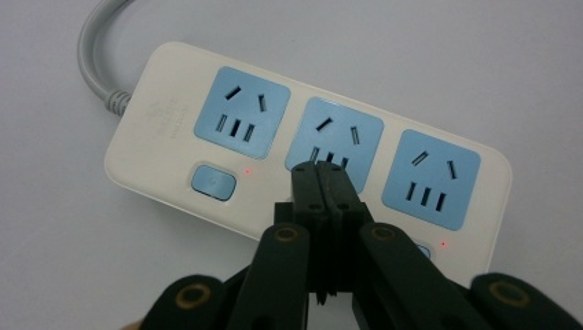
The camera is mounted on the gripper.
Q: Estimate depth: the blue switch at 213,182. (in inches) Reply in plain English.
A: Roughly 4.9 inches from the viewpoint.
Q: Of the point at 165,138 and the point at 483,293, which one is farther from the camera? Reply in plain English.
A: The point at 165,138.
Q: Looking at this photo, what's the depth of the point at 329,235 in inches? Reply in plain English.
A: Looks like 3.0 inches.
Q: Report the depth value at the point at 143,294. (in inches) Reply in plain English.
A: Approximately 5.8 inches.
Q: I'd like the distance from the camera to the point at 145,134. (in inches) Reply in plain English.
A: Estimated at 5.1 inches.
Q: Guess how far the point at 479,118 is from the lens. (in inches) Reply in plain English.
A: Maybe 6.2 inches.
